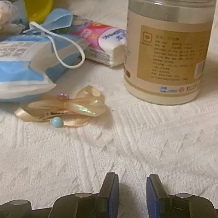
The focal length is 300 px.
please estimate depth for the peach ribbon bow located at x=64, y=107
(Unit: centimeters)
Approx. 22 cm.

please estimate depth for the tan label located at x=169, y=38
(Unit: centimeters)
Approx. 22 cm.

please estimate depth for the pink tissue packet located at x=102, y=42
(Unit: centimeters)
Approx. 30 cm.

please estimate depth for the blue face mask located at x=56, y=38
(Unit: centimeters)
Approx. 24 cm.

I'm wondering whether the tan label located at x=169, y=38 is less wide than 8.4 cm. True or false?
True.

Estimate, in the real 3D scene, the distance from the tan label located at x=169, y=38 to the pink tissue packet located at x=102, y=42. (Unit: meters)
Approx. 0.10 m.

